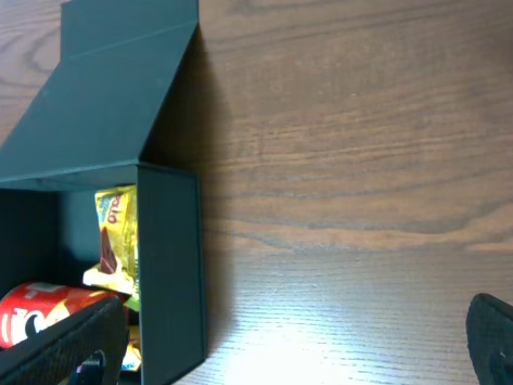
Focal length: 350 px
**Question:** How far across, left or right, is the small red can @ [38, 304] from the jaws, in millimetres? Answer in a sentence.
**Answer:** The sideways correction needed to align the end effector with the small red can @ [38, 304] is 236 mm to the left.

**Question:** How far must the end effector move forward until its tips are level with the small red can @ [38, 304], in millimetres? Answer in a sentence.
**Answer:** Only counting the approach direction, the small red can @ [38, 304] is forward of the fingertip plane by 178 mm.

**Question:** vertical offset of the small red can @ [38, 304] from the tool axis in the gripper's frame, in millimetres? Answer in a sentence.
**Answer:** The up/down move of the end effector in its own frame that lines it up with the small red can @ [38, 304] is 157 mm down.

